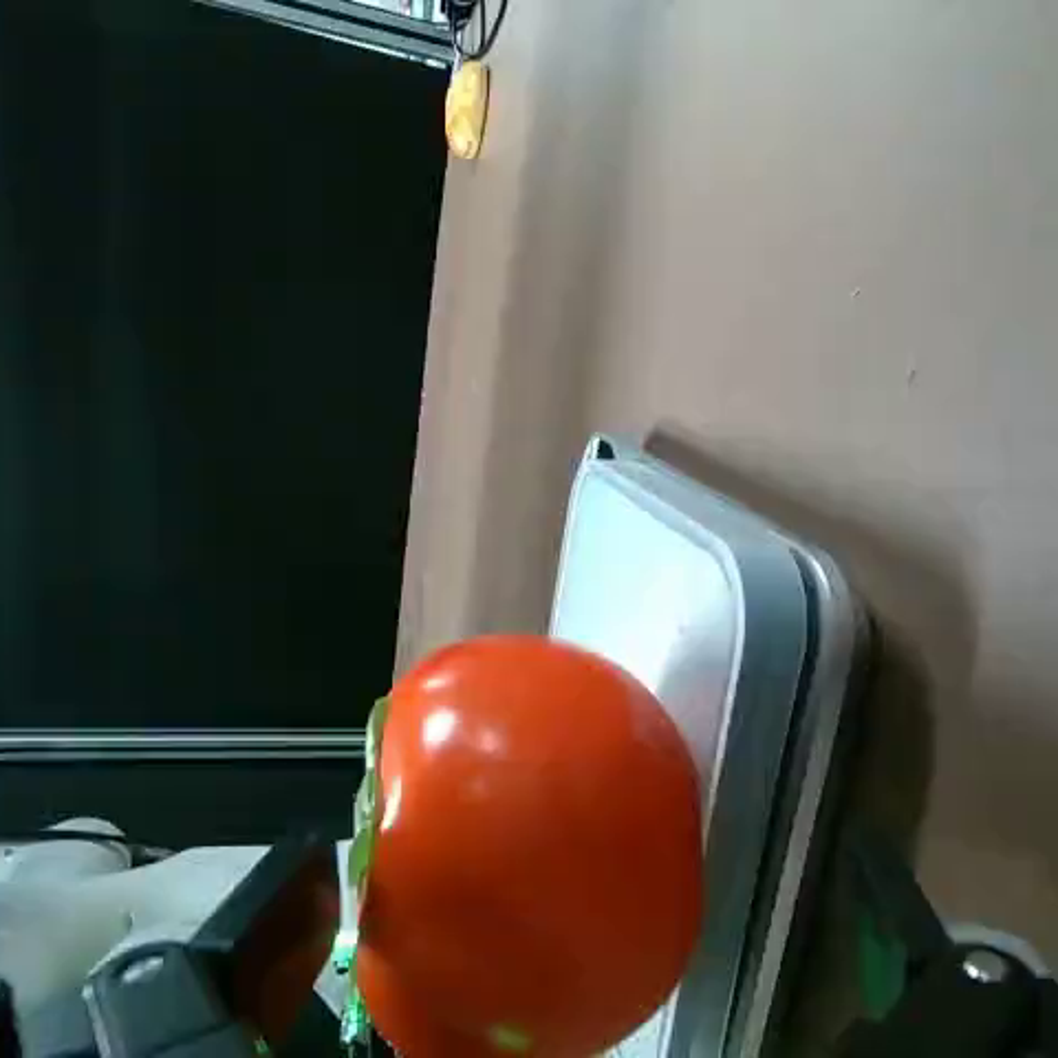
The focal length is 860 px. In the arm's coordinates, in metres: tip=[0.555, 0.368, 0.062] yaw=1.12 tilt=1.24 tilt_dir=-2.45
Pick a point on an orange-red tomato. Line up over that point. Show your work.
Orange-red tomato: at (534, 909)
Going straight down, the gripper lands at: (595, 831)
Error right in the picture ≈ 0.011 m (measured in the arm's xy plane; from this camera angle, the point appears left of the landing spot)
Error up in the picture ≈ -0.011 m
Picture right, in the arm's axes = (cos(yaw), sin(yaw)) = (cos(1.12), sin(1.12)) = (0.436, 0.900)
Picture up, in the arm's axes = (-sin(yaw), cos(yaw)) = (-0.900, 0.436)
Move = error right * picture right + error up * picture up = 0.011 * (0.436, 0.900) + (-0.011) * (-0.900, 0.436) = (0.015, 0.005) m
Target = tip + move = (0.555, 0.368) + (0.015, 0.005) = (0.570, 0.373) m
Length of the move = sqrt(0.015^2 + 0.005^2) = 0.016 m
Lined up to begin with (within 0.02 m)? 0.016 < 0.02, so yes
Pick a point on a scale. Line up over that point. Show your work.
Scale: at (735, 618)
Going straight down, the gripper lands at: (595, 831)
Error right in the picture ≈ 0.006 m
Error up in the picture ≈ 0.040 m
Picture right, in the arm's axes = (cos(yaw), sin(yaw)) = (cos(1.12), sin(1.12)) = (0.436, 0.900)
Picture up, in the arm's axes = (-sin(yaw), cos(yaw)) = (-0.900, 0.436)
Move = error right * picture right + error up * picture up = 0.006 * (0.436, 0.900) + 0.040 * (-0.900, 0.436) = (-0.033, 0.023) m
Target = tip + move = (0.555, 0.368) + (-0.033, 0.023) = (0.522, 0.391) m
Length of the move = sqrt((-0.033)^2 + 0.023^2) = 0.040 m
Lined up to begin with (within 0.02 m)? 0.040 >= 0.02, so no
